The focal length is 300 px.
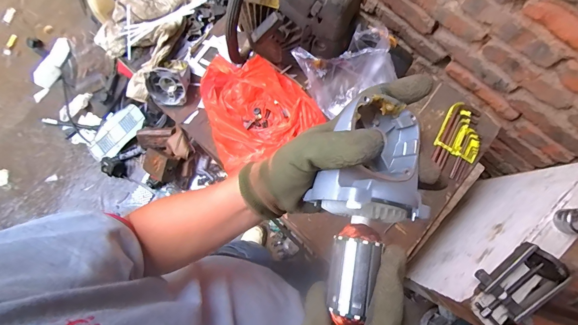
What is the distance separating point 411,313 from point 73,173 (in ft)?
5.69

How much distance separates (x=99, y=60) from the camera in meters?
1.63

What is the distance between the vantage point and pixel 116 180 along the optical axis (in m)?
1.53

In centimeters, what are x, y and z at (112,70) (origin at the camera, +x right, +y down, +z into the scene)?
(-93.6, -48.9, 157.9)

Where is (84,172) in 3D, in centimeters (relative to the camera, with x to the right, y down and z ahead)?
(-106.0, 5.1, 154.5)

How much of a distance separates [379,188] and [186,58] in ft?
2.15

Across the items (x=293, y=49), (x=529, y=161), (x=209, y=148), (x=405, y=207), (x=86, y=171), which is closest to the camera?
(x=405, y=207)

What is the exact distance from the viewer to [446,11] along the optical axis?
0.71 m

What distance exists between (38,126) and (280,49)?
5.494 feet

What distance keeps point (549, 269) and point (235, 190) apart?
0.49 metres

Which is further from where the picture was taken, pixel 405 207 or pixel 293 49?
pixel 293 49

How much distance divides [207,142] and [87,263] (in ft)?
1.43

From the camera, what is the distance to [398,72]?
2.131ft

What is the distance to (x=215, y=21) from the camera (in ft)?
2.44

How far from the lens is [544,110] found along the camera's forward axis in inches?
27.93

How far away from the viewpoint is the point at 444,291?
0.55 meters

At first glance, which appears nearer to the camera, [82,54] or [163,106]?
[163,106]

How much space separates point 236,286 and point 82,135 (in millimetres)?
1587

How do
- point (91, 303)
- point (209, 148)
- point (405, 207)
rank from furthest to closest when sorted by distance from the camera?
point (209, 148)
point (91, 303)
point (405, 207)

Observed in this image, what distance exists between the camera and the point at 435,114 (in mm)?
669

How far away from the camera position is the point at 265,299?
1.424 feet

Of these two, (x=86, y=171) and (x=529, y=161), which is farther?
(x=86, y=171)

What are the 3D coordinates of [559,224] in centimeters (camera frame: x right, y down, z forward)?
(44.5, 10.2, 49.1)
